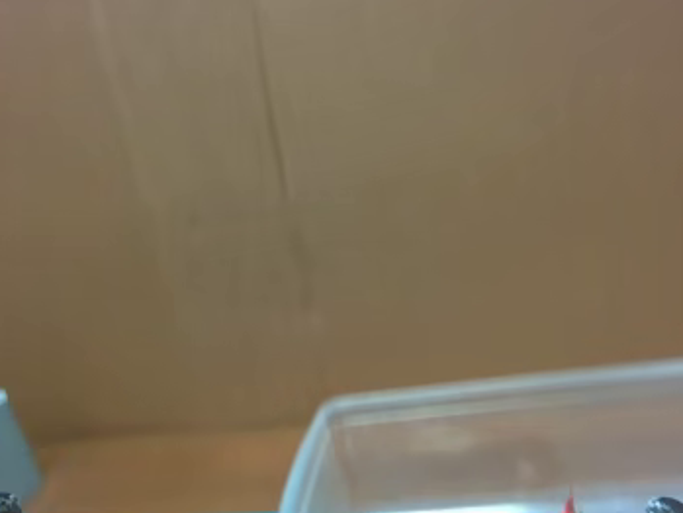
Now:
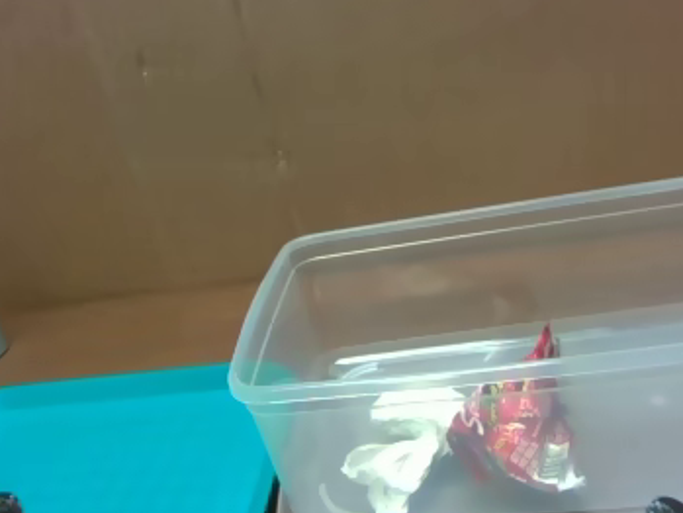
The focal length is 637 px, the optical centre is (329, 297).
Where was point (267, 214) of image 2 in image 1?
[299, 363]
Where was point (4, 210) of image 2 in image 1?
[53, 347]
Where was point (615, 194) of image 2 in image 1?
[631, 372]
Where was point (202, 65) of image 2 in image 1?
[249, 228]
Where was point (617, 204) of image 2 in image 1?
[633, 382]
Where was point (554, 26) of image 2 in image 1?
[570, 208]
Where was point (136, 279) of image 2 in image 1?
[170, 417]
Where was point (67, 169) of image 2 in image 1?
[116, 313]
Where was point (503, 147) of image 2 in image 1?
[525, 312]
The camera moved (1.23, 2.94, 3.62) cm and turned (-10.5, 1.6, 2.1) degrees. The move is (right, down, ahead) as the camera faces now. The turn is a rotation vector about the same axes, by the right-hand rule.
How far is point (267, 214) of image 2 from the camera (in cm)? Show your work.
Same point in image 1: (299, 363)
Lens distortion: small
Corrected for the turn = (299, 363) rotated by (10.5, -1.6, -2.1) degrees = (281, 247)
Parallax in y = 247 − 214 = 33 px
Pixels from centre = 247 − 297 = -50 px
Depth = (focal length × move down − pixels from centre × move ahead) ÷ parallax = (637 × 2.94 − (-50) × 3.62) ÷ 33 = (1872.78 − (-181)) ÷ 33 = 2053.78 ÷ 33 = 62.2 cm
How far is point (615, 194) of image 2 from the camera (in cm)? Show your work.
Same point in image 1: (631, 372)
Lens distortion: small
Corrected for the turn = (631, 372) rotated by (10.5, -1.6, -2.1) degrees = (609, 244)
Parallax in y = 244 − 194 = 50 px
Pixels from centre = 244 − 297 = -53 px
Depth = (focal length × move down − pixels from centre × move ahead) ÷ parallax = (637 × 2.94 − (-53) × 3.62) ÷ 50 = (1872.78 − (-191.86)) ÷ 50 = 2064.64 ÷ 50 = 41.3 cm
